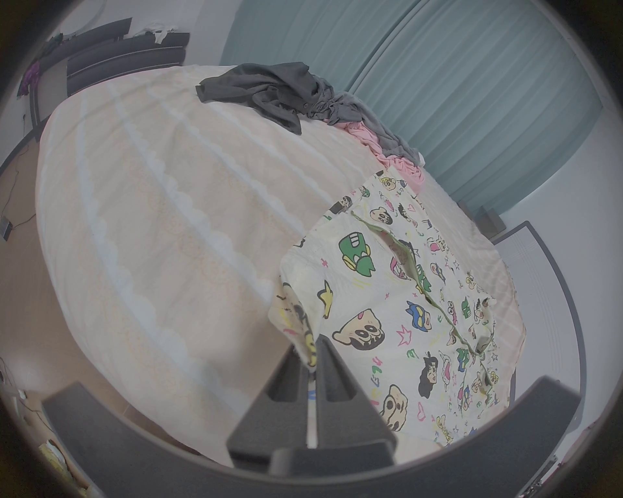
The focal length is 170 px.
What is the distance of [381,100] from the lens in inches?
38.57

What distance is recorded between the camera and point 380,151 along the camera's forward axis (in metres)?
0.451

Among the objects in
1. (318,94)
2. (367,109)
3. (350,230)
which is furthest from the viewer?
(367,109)

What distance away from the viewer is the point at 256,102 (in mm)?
257

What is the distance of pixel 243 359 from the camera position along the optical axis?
0.097 metres

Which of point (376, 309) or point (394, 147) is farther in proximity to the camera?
point (394, 147)

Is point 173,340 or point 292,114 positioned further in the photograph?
point 292,114

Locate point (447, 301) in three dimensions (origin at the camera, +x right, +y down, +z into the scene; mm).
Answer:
(246, 95, 242)

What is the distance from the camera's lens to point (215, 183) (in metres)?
0.154

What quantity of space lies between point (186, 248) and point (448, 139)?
5.479ft

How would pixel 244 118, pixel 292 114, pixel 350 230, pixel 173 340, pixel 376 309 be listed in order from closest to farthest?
pixel 173 340, pixel 376 309, pixel 350 230, pixel 244 118, pixel 292 114

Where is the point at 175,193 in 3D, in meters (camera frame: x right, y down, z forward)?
(-0.127, -0.052, 0.127)

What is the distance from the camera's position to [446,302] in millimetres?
240

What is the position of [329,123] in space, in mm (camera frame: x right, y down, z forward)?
(55, -366, 417)

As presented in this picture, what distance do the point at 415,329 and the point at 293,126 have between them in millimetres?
379

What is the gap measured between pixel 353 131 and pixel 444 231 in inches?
16.89

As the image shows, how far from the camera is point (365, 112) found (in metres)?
0.419

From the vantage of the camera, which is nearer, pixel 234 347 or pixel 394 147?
pixel 234 347

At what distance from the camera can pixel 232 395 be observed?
8.2 centimetres

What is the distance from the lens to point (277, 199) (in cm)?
18.3

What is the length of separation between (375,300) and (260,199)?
0.523ft

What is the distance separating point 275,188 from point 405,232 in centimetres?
23.5

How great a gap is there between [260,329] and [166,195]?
0.145 meters
